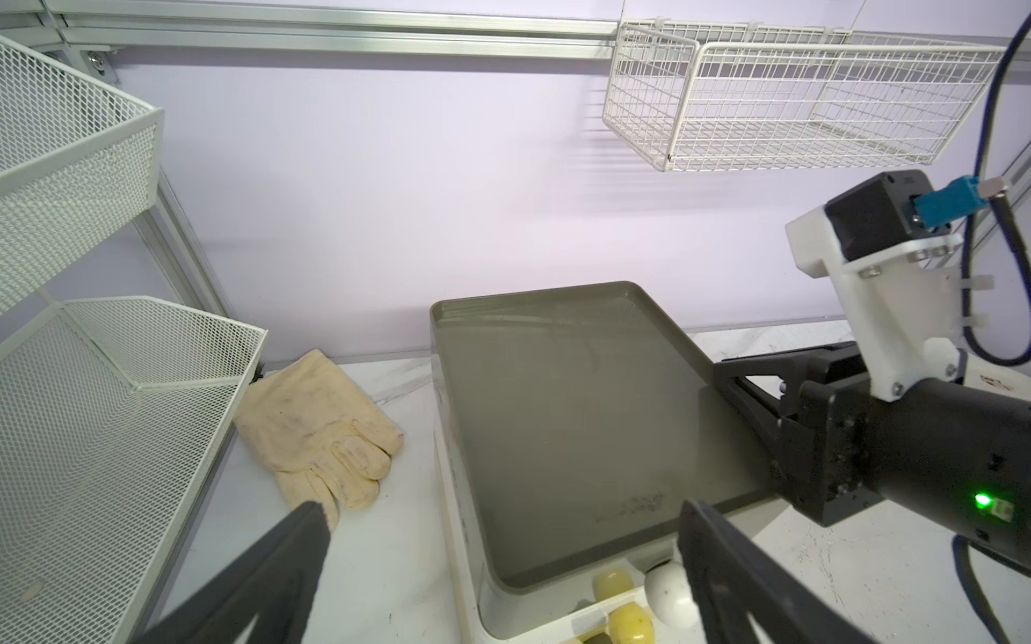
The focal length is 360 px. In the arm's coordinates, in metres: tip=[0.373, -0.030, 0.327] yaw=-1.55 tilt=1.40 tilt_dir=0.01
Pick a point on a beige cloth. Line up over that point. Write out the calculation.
Beige cloth: at (320, 434)
Spot straight below the gripper: (500, 642)
Error right in the image: about -0.224 m
Error up in the image: about 0.235 m
Image right, in the arm's axes = (cos(yaw), sin(yaw)) = (cos(-1.55), sin(-1.55)) = (0.021, -1.000)
Image up, in the arm's axes = (-sin(yaw), cos(yaw)) = (1.000, 0.021)
Move = error right * image right + error up * image up = -0.224 * (0.021, -1.000) + 0.235 * (1.000, 0.021) = (0.230, 0.229) m
New position = tip + move = (0.373, -0.030) + (0.230, 0.229) = (0.603, 0.199) m
Distance to move = sqrt(0.230^2 + 0.229^2) = 0.325 m
Lined up already (within 0.02 m)? 0.325 >= 0.02, so no
